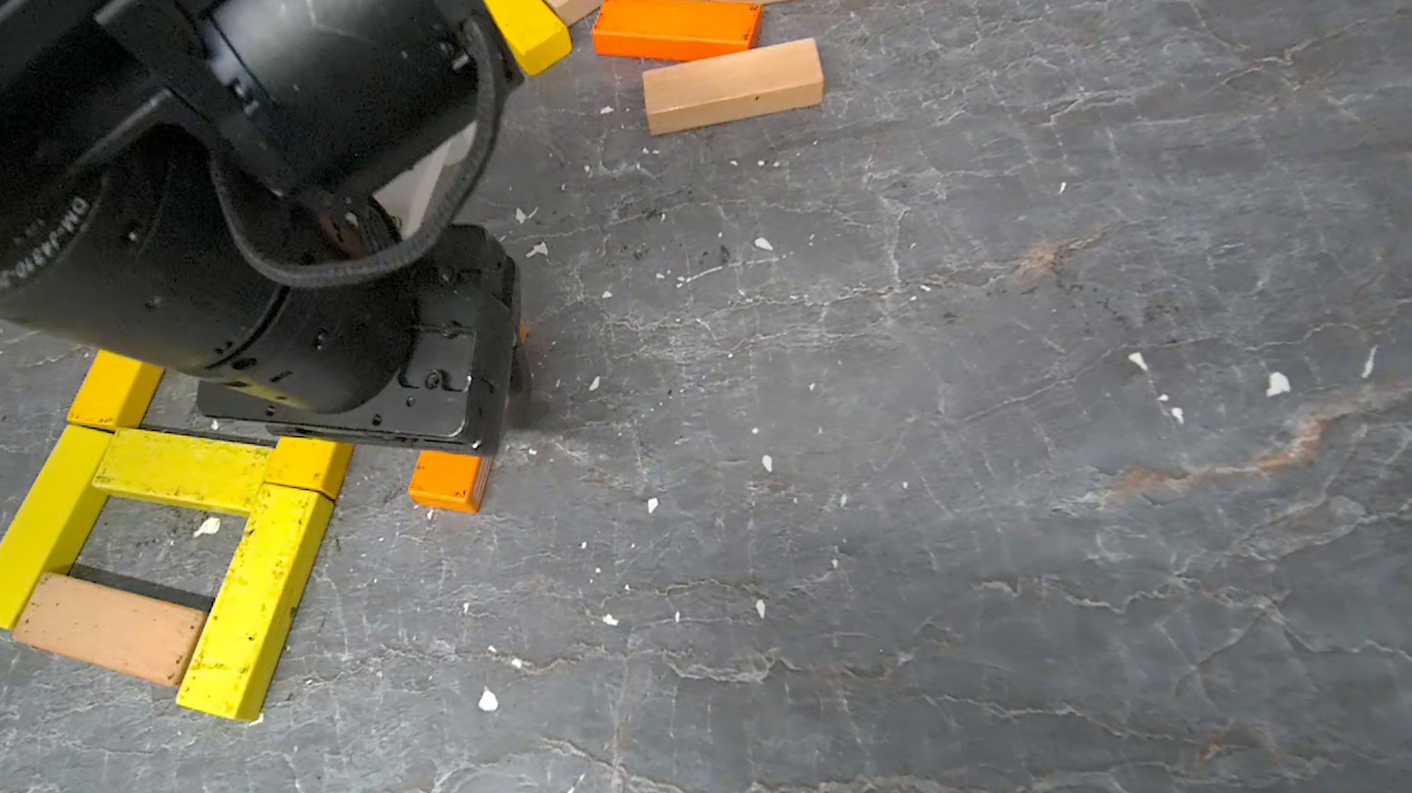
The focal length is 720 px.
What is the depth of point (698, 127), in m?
0.38
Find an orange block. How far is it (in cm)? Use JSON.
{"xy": [646, 28], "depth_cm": 39.5}
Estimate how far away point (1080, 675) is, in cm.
25.2
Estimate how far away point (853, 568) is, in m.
0.28
